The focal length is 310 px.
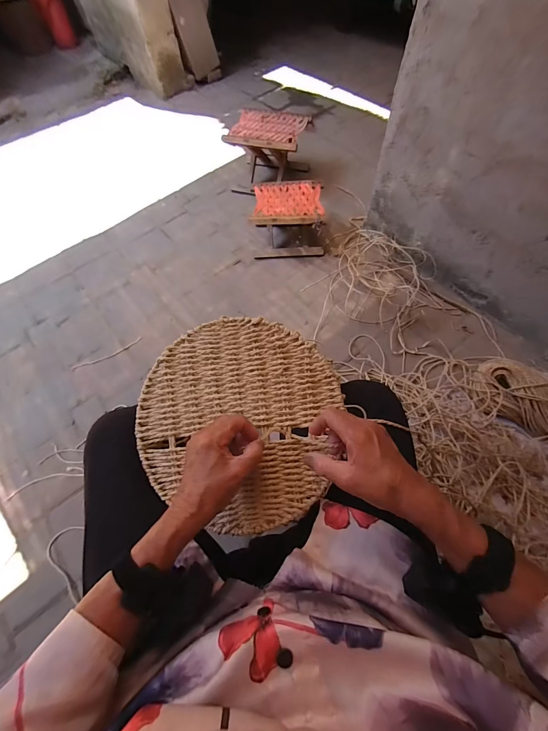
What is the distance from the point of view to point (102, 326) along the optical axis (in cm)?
112.7

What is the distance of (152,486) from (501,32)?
3.696 feet

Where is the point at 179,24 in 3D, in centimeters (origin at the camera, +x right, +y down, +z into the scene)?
(-56.4, -203.6, 183.7)

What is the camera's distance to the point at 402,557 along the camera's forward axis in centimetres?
35.6

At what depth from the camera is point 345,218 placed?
4.477 feet

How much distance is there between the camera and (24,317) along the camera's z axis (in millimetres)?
1167

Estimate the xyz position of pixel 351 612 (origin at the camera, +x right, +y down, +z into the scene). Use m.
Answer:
(0.072, 0.228, 0.283)

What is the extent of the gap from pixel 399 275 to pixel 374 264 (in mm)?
105

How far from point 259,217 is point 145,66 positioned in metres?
1.72

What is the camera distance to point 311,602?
29.4cm

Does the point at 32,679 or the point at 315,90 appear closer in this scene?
the point at 32,679

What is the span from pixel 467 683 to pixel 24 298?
157.8 centimetres

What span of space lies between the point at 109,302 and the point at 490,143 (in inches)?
51.59

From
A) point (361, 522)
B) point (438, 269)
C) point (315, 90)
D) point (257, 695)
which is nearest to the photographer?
point (257, 695)

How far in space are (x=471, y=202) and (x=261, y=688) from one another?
1181 millimetres

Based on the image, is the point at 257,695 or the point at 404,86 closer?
the point at 257,695

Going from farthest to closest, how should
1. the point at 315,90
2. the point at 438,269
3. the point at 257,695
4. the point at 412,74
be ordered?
1. the point at 315,90
2. the point at 438,269
3. the point at 412,74
4. the point at 257,695

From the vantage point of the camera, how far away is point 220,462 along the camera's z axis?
1.061 feet

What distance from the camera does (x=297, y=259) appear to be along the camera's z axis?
128.4 cm

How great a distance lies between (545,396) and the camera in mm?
849

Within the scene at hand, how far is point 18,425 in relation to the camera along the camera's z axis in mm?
975

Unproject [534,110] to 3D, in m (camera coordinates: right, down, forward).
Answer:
(0.593, -0.580, 0.700)
